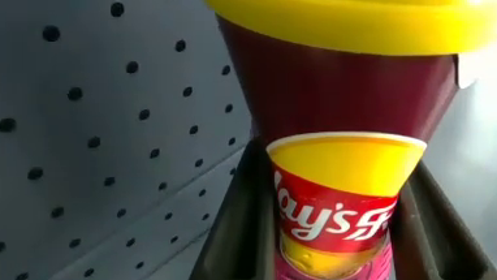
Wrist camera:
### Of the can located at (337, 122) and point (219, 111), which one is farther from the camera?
Probably point (219, 111).

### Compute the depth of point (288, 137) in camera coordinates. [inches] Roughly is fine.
I'd estimate 3 inches.

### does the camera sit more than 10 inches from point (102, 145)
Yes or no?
No.

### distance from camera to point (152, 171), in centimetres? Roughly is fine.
Roughly 23 centimetres from the viewpoint.

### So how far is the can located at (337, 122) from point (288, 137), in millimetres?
Roughly 11 millimetres.

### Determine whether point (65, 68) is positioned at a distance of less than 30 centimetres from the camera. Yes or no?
Yes.

